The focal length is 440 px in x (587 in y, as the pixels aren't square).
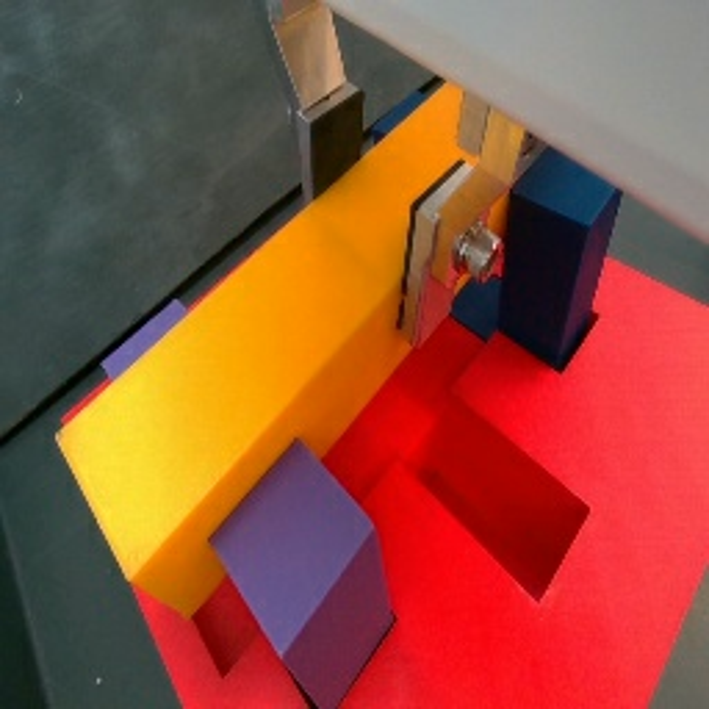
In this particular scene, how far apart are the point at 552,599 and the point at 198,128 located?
339 mm

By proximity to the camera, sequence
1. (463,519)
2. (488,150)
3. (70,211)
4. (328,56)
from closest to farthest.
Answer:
1. (488,150)
2. (328,56)
3. (463,519)
4. (70,211)

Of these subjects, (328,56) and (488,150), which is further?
(328,56)

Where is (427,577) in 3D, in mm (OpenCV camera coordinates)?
(28, 57, 149)

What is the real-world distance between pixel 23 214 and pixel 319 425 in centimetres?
28.4

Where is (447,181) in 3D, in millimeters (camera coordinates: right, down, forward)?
(26, -34, 112)

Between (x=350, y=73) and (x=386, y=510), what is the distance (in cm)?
34.0

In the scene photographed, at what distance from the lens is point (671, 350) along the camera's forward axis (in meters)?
0.18

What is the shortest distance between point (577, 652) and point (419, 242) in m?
0.10

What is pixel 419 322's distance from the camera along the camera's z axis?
126 millimetres

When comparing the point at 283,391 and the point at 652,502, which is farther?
the point at 652,502

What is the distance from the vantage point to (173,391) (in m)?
0.11

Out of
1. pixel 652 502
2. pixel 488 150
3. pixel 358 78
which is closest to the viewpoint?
pixel 488 150

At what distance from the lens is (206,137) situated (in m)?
0.35

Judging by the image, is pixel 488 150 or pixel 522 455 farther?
pixel 522 455

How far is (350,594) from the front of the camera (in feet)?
0.35

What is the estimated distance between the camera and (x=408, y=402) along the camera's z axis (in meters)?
0.20

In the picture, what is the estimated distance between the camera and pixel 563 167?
0.16m

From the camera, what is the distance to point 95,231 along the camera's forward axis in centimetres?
31.1

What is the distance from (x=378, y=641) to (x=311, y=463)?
55mm

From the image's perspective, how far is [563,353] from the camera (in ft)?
0.60

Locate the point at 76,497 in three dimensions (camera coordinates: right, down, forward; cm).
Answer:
(-16.0, 6.2, 25.5)

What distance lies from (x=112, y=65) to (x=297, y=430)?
316 millimetres
